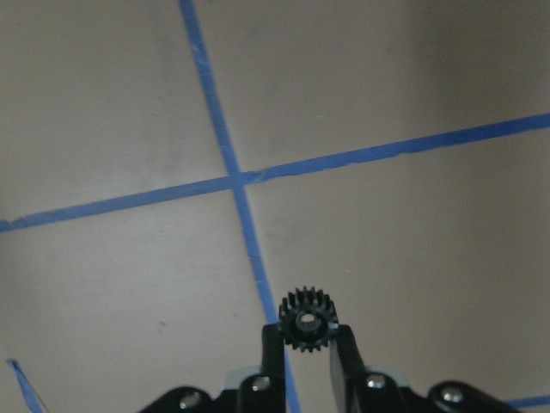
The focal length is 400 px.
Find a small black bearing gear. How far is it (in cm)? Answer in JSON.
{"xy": [314, 330], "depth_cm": 14.7}
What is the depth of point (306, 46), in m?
0.261
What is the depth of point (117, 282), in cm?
32.1
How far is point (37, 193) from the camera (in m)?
0.303
